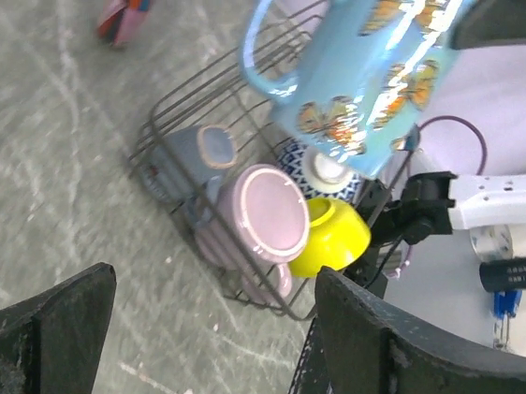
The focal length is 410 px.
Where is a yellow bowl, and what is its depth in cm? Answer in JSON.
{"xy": [339, 237], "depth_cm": 43.5}
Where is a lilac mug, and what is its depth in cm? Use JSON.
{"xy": [261, 208], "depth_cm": 39.6}
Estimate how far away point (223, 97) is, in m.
0.55
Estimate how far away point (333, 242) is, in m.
0.43
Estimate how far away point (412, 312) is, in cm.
70.0
